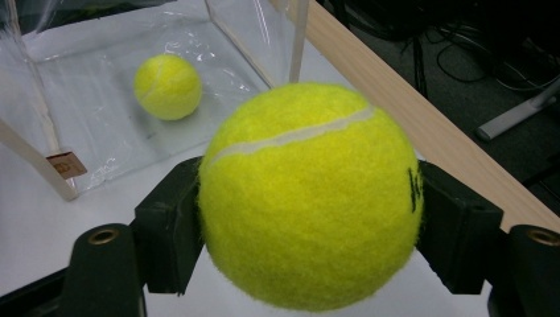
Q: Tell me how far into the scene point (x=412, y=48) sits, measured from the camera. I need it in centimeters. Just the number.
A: 147
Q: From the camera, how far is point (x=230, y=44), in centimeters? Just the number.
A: 40
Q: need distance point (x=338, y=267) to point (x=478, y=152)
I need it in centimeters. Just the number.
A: 37
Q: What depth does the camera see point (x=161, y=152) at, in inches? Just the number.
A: 12
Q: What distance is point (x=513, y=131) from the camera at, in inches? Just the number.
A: 48
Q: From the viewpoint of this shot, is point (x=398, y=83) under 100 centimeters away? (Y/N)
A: Y.
